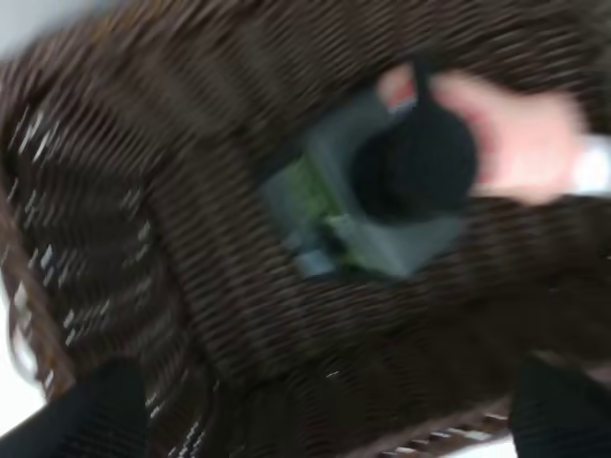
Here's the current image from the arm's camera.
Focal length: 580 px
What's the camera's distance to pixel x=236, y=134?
Roughly 0.281m.
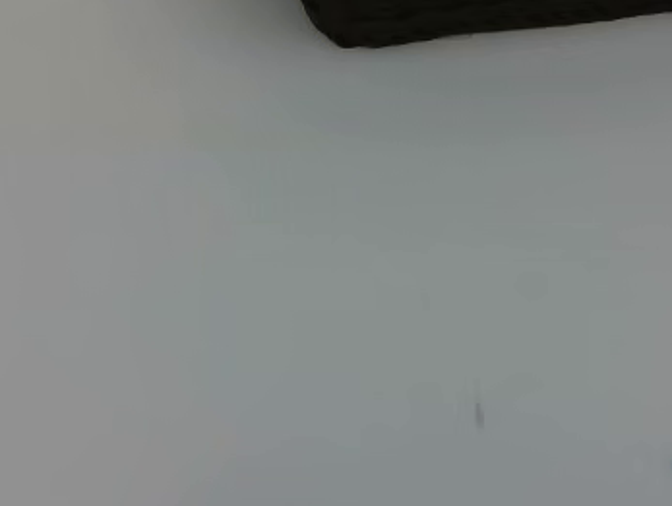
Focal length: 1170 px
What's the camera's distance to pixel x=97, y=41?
Roughly 0.523m.
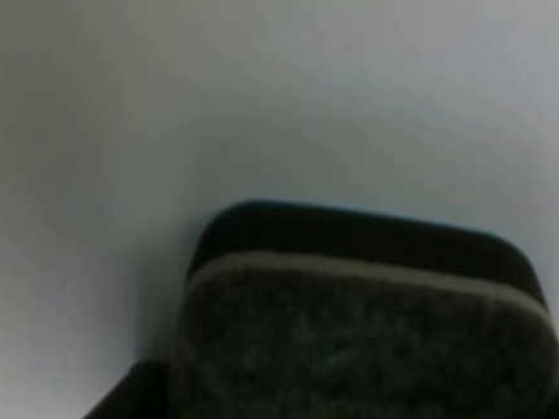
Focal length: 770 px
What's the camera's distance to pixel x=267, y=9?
Roughly 0.088m.
